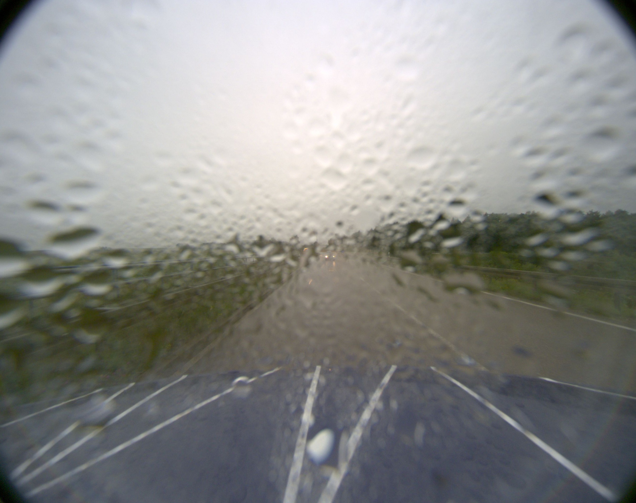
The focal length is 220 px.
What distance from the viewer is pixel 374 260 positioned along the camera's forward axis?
36.0m

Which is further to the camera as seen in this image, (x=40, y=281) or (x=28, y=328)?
(x=40, y=281)

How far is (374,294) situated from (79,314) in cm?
894

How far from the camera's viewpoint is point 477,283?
391 inches

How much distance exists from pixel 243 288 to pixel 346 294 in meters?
3.88

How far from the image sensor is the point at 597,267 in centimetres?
1089

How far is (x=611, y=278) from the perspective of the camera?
10.3 m

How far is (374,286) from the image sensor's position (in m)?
10.5

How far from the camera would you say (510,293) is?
7.56 m

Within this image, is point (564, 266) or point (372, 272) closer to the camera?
point (372, 272)

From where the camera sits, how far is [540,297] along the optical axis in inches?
260

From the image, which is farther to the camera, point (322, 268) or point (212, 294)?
point (322, 268)

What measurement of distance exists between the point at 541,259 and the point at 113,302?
93.9 meters

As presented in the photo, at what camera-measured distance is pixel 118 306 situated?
23.2ft

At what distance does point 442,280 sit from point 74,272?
46.2 feet

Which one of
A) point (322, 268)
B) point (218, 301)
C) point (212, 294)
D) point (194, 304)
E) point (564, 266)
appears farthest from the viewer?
point (564, 266)

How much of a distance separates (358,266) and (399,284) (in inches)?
524

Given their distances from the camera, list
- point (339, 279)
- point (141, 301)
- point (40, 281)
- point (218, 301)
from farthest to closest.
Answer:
point (40, 281), point (339, 279), point (141, 301), point (218, 301)

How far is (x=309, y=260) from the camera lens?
34.6 meters

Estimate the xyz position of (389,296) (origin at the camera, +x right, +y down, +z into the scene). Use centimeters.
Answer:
(253, 152, 809)

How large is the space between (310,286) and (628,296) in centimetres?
933

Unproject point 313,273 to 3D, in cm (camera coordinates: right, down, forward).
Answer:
(-42, 153, 1758)

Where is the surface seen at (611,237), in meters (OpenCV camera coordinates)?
(97.48, -5.49, 74.56)
